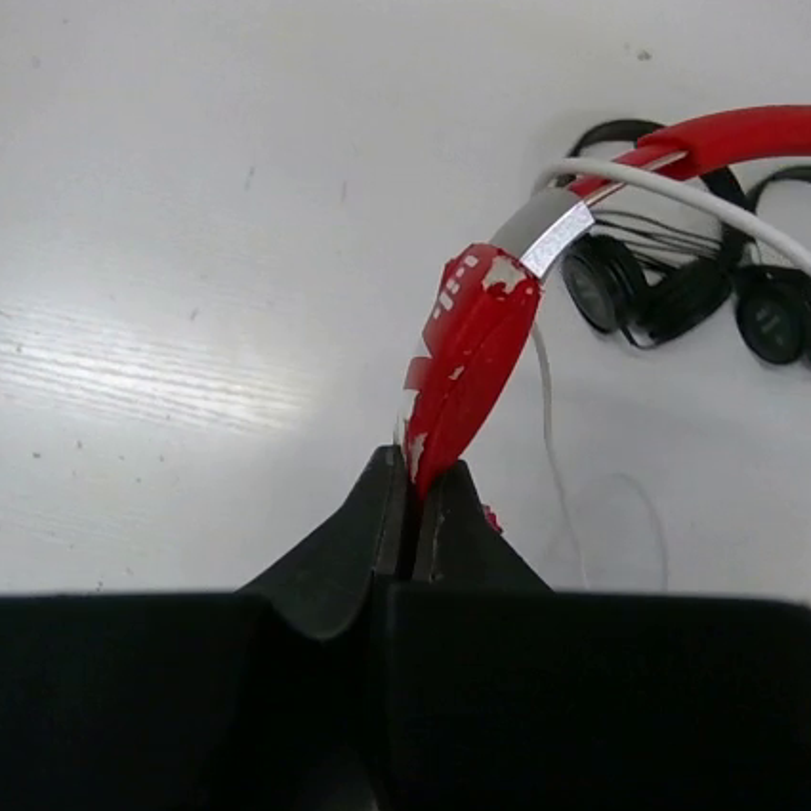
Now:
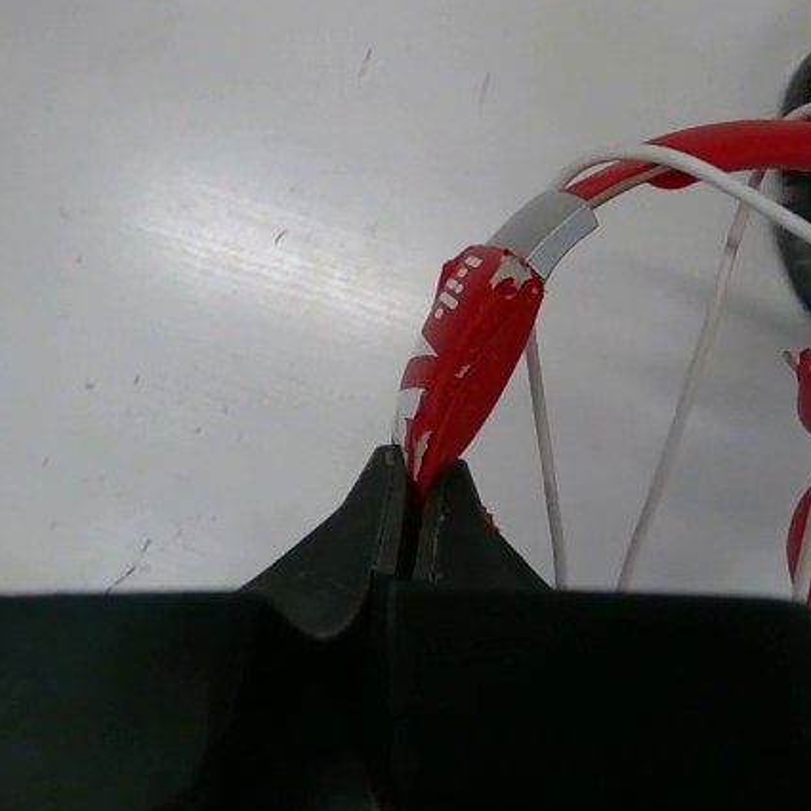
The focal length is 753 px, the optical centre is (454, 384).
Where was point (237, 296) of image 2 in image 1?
[161, 366]
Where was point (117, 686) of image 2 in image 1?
on the gripper
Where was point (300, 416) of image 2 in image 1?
[224, 457]
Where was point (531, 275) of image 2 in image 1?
moved
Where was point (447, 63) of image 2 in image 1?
[313, 175]
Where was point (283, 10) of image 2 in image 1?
[179, 141]
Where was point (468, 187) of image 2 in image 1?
[339, 265]
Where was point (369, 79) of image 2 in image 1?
[253, 189]
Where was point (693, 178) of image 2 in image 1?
moved
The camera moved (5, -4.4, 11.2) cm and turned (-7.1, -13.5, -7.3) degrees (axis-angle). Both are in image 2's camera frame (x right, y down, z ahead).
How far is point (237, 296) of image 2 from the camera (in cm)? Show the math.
In image 1: (161, 366)
Lens distortion: small
With the camera's turn undone = (161, 366) rotated by (7.1, 13.5, 7.3) degrees = (359, 251)
Parallax in x = 359 - 237 = 122 px
Pixels from centre = 359 - 454 = -95 px
Depth = (focal length * move right - pixels from centre * move ahead) / parallax = (753 * 5 - (-95) * 11.2) / 122 = (3765 - (-1064)) / 122 = 4829 / 122 = 39.6 cm
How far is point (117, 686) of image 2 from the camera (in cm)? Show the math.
In image 1: it moves with the camera, so can't triangulate
Depth by eye ~ 3.2 cm
